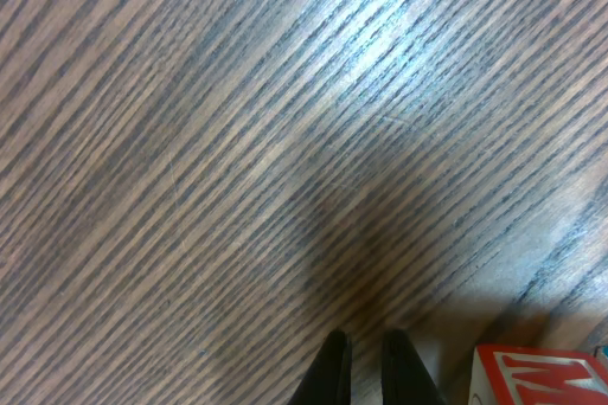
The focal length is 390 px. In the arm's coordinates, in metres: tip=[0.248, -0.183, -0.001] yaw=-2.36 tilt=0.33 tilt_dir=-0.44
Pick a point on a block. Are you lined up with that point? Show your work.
Block: at (538, 386)
Where the gripper would land: (361, 335)
Offset right in the image ≈ 0.040 m
Offset up in the image ≈ -0.001 m
Image right, in the arm's axes = (cos(yaw), sin(yaw)) = (cos(-2.36), sin(-2.36)) = (-0.710, -0.704)
Image up, in the arm's axes = (-sin(yaw), cos(yaw)) = (0.704, -0.710)
Move = offset right × image right + offset up × image up = 0.040 × (-0.710, -0.704) + (-0.001) × (0.704, -0.710) = (-0.029, -0.027) m
New position = tip + move = (0.248, -0.183) + (-0.029, -0.027) = (0.219, -0.210) m
Length of the move = √((-0.029)² + (-0.027)²) = 0.040 m
Lined up (within 0.02 m)? 0.040 ≥ 0.02, so no
